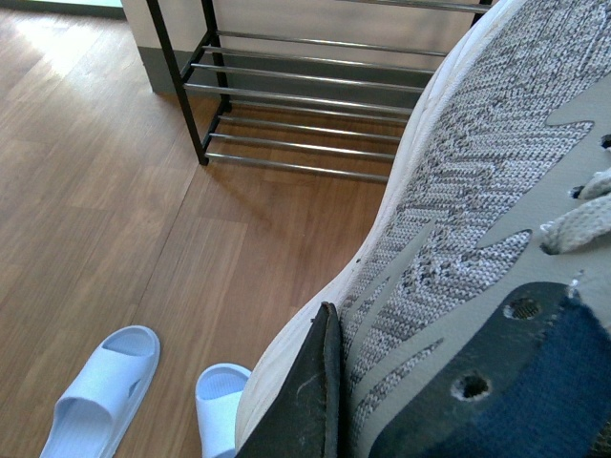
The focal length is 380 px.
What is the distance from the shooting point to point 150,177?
76.7 centimetres

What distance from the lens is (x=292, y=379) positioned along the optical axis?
71mm

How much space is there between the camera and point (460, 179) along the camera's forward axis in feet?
0.304

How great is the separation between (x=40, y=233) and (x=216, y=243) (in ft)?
1.079

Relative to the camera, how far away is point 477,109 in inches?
4.27

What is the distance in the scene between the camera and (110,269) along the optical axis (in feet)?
2.121

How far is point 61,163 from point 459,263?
913 mm

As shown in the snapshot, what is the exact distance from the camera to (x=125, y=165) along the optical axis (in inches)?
30.96

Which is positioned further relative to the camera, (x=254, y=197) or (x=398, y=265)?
(x=254, y=197)

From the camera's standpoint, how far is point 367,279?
0.097 meters

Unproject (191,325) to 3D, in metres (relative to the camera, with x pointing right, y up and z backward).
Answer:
(-0.175, -0.143, -0.589)

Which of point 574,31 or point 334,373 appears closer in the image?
point 334,373

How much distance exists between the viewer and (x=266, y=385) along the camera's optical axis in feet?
0.388

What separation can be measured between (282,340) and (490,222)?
7.8 cm

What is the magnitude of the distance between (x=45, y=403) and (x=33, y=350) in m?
0.088

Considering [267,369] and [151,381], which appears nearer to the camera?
[267,369]

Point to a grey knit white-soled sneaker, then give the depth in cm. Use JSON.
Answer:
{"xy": [476, 191], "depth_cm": 8.5}

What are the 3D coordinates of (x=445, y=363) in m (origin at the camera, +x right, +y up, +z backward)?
(0.024, -0.022, -0.064)
